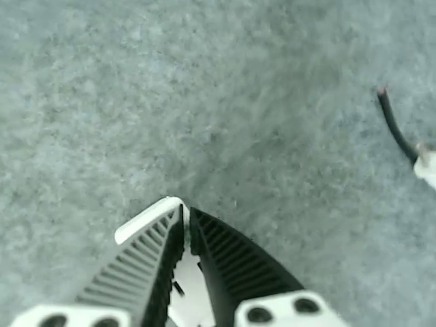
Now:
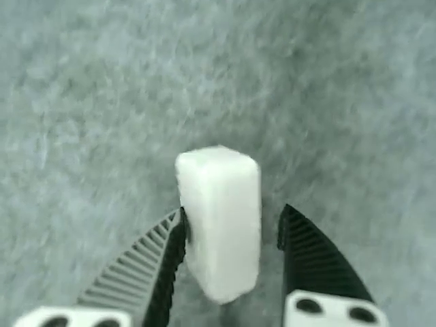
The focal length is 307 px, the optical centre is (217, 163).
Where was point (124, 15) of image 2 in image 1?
[56, 130]
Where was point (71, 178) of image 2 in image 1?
[24, 277]
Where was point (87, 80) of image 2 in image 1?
[29, 189]
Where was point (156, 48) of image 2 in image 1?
[88, 152]
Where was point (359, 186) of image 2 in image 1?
[294, 240]
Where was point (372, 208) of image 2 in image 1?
[310, 259]
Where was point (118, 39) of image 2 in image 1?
[54, 150]
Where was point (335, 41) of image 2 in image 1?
[247, 121]
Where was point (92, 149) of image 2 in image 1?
[40, 248]
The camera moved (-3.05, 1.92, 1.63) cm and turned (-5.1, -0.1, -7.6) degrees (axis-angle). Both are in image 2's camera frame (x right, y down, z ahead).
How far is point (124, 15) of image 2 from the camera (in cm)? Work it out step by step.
Match in image 1: (56, 130)
Lens distortion: small
With the camera's turn undone = (56, 130) rotated by (5.1, 0.1, 7.6) degrees = (62, 81)
Shift in y = 81 - 15 = 66 px
Pixels from centre = 81 - 163 = -82 px
Depth = (focal length * move down - pixels from centre * move ahead) / shift = (307 * 1.92 - (-82) * 1.63) / 66 = (589.44 - (-133.66)) / 66 = 723.1 / 66 = 11.0 cm
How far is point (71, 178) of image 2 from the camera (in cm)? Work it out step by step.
Match in image 1: (24, 277)
Lens distortion: small
With the camera's turn undone = (24, 277) rotated by (5.1, 0.1, 7.6) degrees = (18, 221)
Shift in x = 18 - 71 = -53 px
Pixels from centre = 18 - 217 = -199 px
Depth = (focal length * move right - pixels from centre * move ahead) / shift = (307 * (-3.05) - (-199) * 1.63) / (-53) = (-936.35 - (-324.37)) / (-53) = -611.98 / (-53) = 11.5 cm
